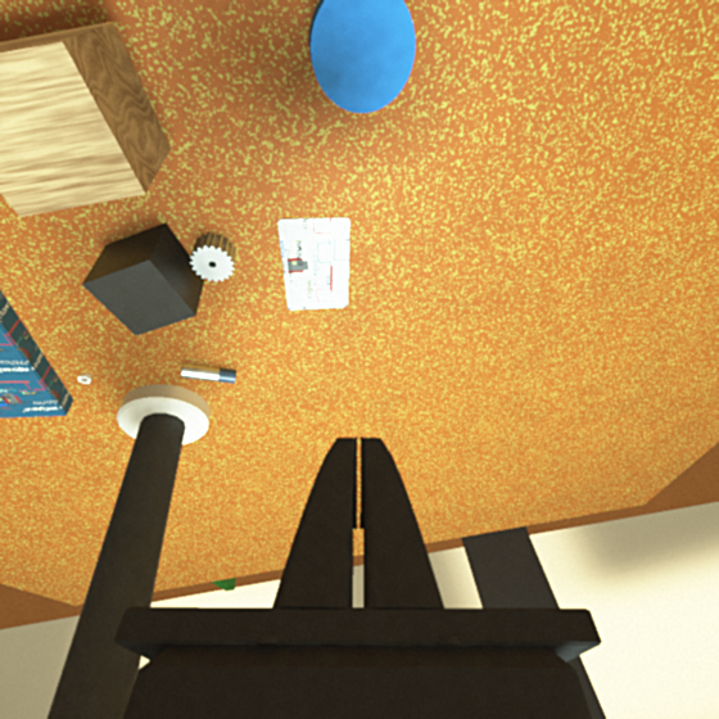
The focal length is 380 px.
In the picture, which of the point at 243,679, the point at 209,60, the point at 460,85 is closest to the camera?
the point at 243,679

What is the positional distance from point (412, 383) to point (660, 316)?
11.19 inches

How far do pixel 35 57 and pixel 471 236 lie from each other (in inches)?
10.95

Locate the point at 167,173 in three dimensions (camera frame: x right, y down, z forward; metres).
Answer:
(-0.127, -0.122, 0.250)

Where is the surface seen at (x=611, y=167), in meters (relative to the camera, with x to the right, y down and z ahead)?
(0.192, -0.146, 0.289)

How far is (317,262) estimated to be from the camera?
31.3cm

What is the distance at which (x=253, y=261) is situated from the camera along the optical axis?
1.000 feet

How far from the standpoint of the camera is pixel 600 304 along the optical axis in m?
0.40

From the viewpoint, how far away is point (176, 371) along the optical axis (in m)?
0.38

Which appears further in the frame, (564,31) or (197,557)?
(197,557)

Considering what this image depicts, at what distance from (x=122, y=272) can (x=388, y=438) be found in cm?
38.6

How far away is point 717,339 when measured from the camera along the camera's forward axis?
46.9 cm

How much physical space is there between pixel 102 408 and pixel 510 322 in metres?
0.45

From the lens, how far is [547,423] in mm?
564

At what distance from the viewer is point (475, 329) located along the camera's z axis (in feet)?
1.30

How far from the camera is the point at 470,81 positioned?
0.773 feet

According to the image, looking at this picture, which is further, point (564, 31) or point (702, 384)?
point (702, 384)
